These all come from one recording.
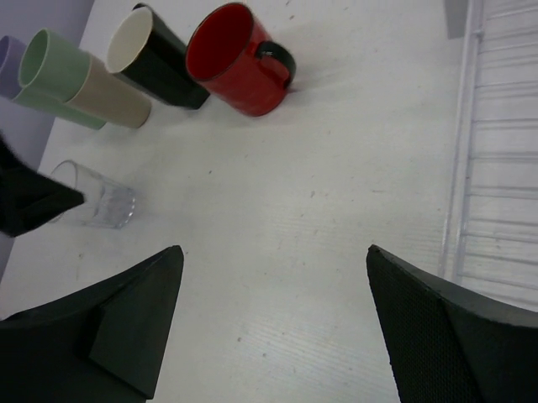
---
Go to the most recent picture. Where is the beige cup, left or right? left
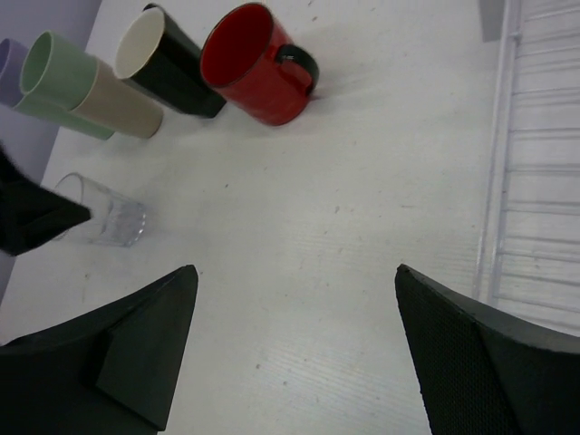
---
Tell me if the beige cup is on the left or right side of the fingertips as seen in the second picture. left
